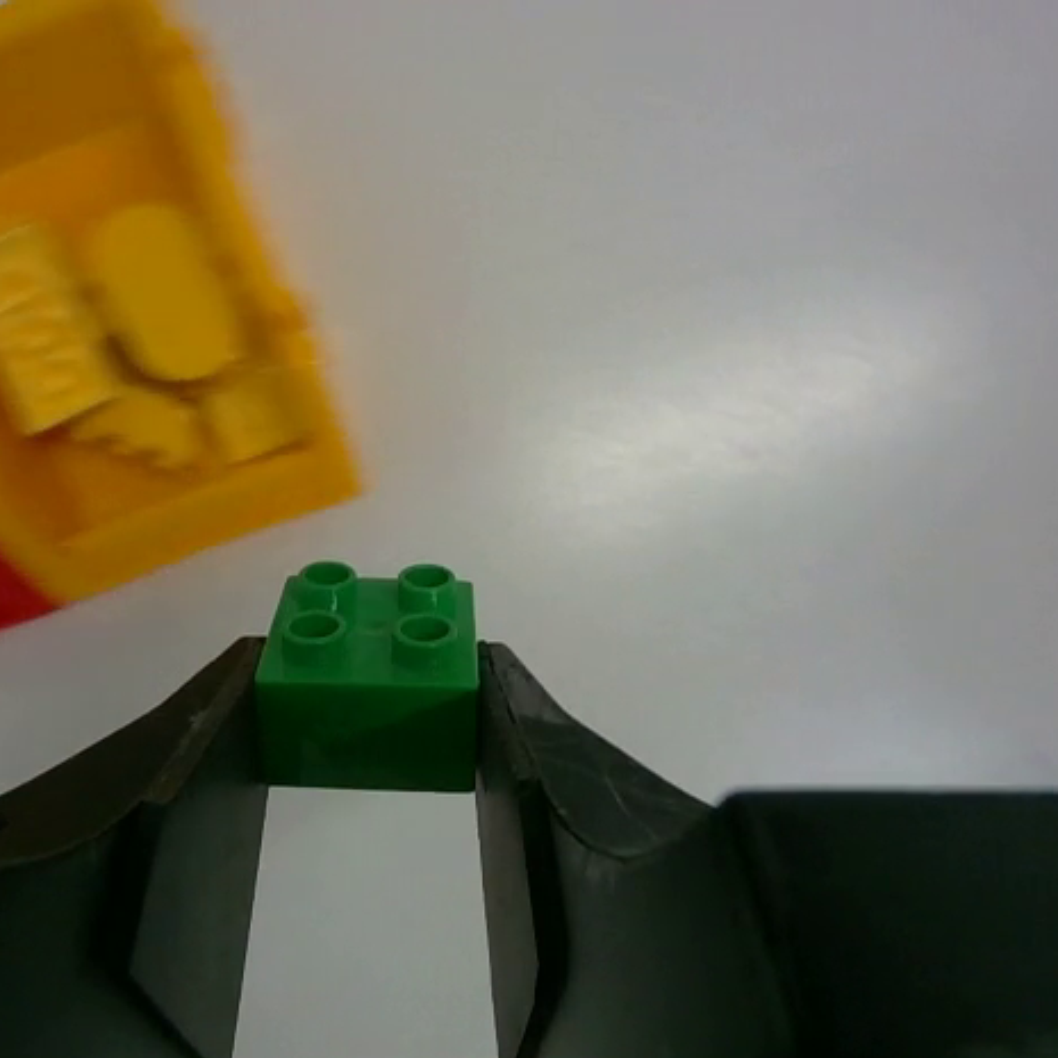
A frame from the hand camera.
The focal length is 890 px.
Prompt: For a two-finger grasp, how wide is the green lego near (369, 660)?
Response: Width-wise, the green lego near (369, 660) comes in at 0.031 meters.

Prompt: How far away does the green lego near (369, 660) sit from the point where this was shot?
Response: The green lego near (369, 660) lies at roughly 0.128 meters from the camera.

